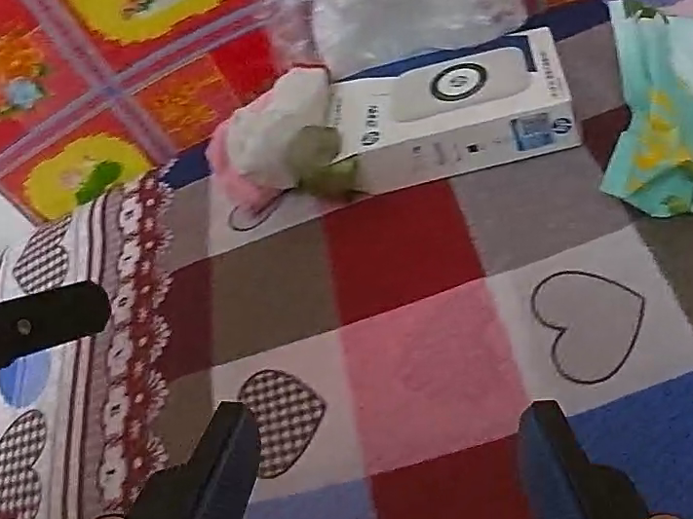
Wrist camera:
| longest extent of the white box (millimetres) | 123 |
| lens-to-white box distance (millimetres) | 302 |
